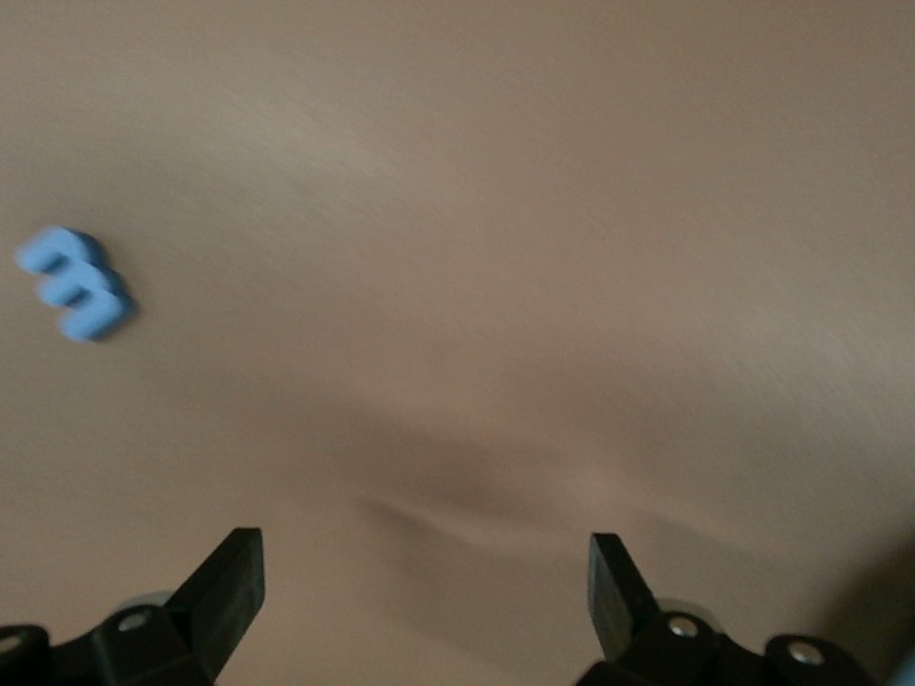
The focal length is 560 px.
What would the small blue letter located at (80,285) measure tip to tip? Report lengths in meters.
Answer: Looks like 0.040 meters.
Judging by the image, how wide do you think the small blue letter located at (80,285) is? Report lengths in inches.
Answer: Best guess: 1.0 inches.
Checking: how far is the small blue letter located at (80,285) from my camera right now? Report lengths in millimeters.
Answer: Its depth is about 190 millimeters.
